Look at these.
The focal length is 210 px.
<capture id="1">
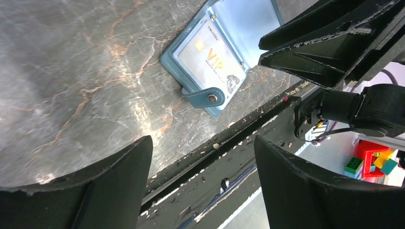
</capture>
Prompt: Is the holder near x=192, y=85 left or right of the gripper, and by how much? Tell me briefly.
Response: Maybe 0.5 inches to the left.

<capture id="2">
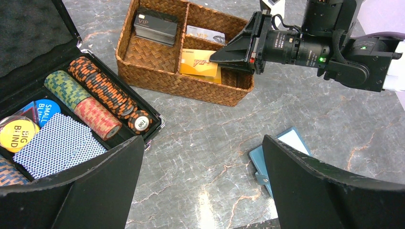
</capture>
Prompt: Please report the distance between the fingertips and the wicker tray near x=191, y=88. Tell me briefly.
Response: The wicker tray near x=191, y=88 is 10.3 inches away.

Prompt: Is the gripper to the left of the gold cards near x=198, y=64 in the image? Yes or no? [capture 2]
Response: No

